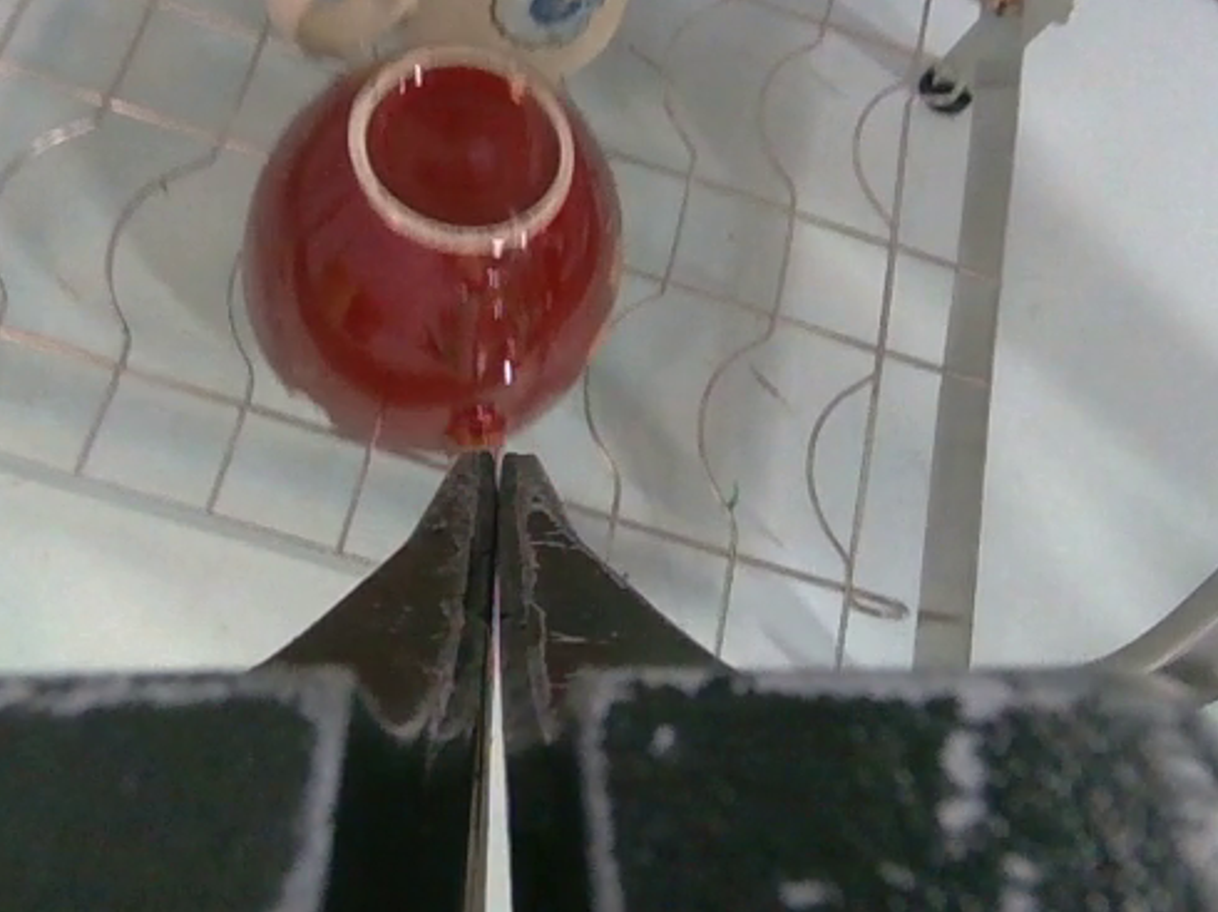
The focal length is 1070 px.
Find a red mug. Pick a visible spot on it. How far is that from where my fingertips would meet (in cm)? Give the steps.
Where the fingertips would meet: pixel (501, 477), depth ≈ 14.9 cm
Red mug: pixel (431, 244), depth ≈ 26.0 cm
Forward = object depth - fingertip depth = 26.0 - 14.9 = 11.1 cm
Right of the fingertips ≈ -1.8 cm
Down from the fingertips ≈ -4.3 cm
Straight-line distance = √(forward² + right² + down²) = √(11.1² + (-1.8)² + (-4.3)²) = 12.0 cm
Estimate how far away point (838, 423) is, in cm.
39.7
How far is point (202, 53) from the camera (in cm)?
40.2
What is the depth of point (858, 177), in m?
0.434
